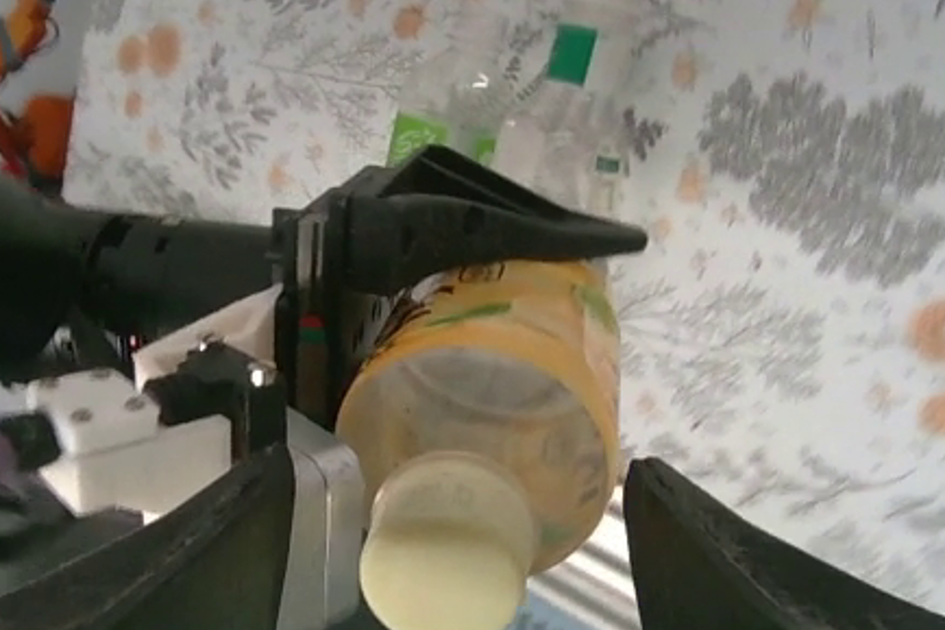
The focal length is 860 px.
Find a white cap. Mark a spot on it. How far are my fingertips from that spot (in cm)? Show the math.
Where the fingertips would meet: at (458, 469), depth ≈ 14.9 cm
White cap: at (451, 546), depth ≈ 14.8 cm
Ahead = object depth − fingertip depth = 14.8 − 14.9 = -0.1 cm
Right of the fingertips ≈ -0.1 cm
Down from the fingertips ≈ 1.3 cm
Straight-line distance = √(ahead² + right² + down²) = √((-0.1)² + (-0.1)² + 1.3²) = 1.3 cm
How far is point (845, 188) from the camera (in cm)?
40.6
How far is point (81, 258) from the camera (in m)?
0.23
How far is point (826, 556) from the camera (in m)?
0.43
